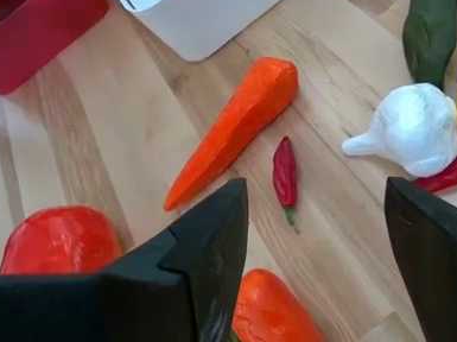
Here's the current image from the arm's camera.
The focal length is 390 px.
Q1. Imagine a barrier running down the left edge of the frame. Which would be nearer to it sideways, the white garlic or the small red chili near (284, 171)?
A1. The small red chili.

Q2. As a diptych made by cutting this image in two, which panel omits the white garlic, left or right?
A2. Left.

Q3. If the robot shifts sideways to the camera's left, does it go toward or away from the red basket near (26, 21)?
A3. Toward.

